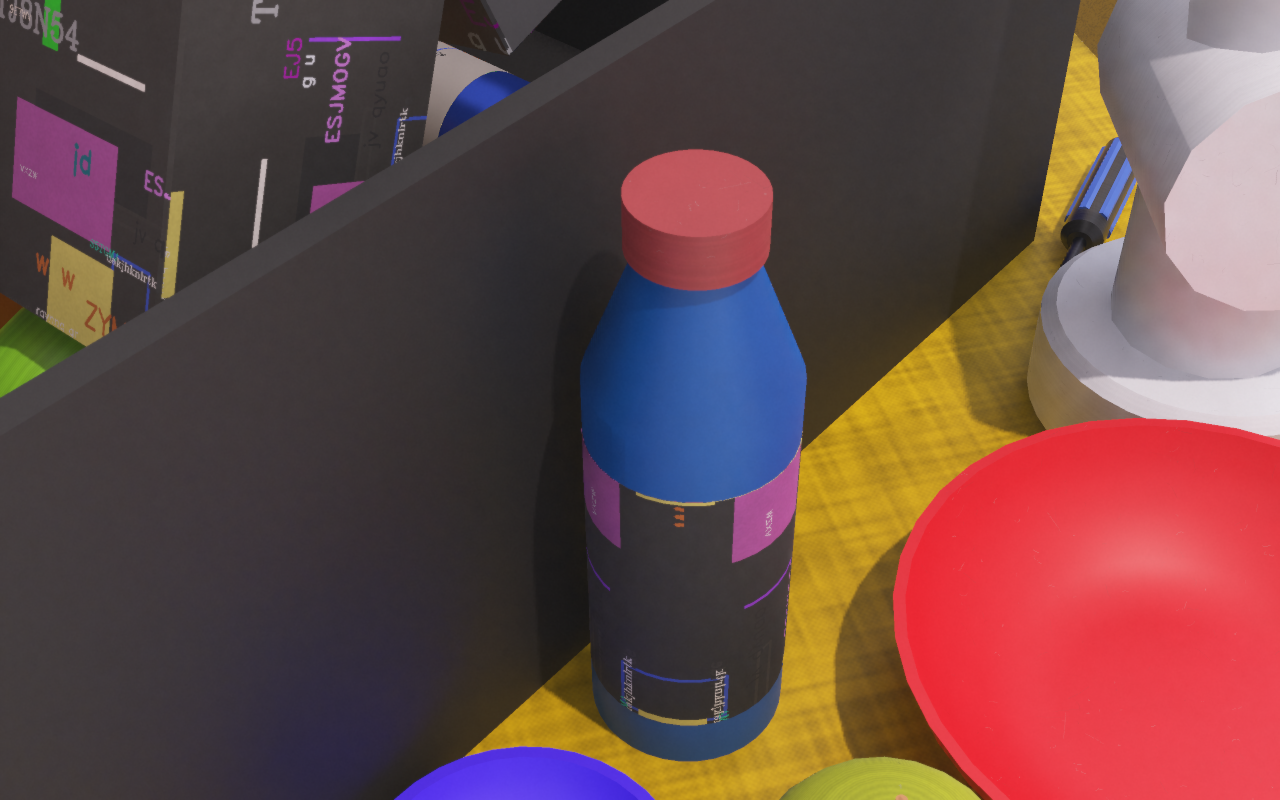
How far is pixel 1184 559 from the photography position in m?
0.445

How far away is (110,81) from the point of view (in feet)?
1.009

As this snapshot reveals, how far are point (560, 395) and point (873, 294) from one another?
144 millimetres

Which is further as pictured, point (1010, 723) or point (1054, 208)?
point (1054, 208)

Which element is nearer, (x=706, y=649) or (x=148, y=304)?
(x=148, y=304)

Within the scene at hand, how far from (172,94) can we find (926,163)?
9.51 inches

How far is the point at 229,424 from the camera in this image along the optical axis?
288 mm

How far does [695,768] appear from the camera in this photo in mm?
406

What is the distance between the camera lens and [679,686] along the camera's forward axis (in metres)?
0.387

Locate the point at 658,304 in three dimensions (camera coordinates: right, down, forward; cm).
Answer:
(0.4, -1.9, 32.6)

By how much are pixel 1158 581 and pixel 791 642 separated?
102mm

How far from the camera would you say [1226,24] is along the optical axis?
15.82 inches

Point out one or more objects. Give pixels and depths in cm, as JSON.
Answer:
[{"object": "screwdriver", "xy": [1098, 201], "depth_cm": 55.9}]

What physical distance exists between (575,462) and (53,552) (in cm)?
14.5

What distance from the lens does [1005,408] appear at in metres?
0.504

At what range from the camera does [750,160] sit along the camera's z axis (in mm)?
390

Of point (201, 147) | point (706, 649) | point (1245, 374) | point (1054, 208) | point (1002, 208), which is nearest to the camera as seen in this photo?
point (201, 147)

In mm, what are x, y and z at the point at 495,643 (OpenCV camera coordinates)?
(-35, 59, 396)
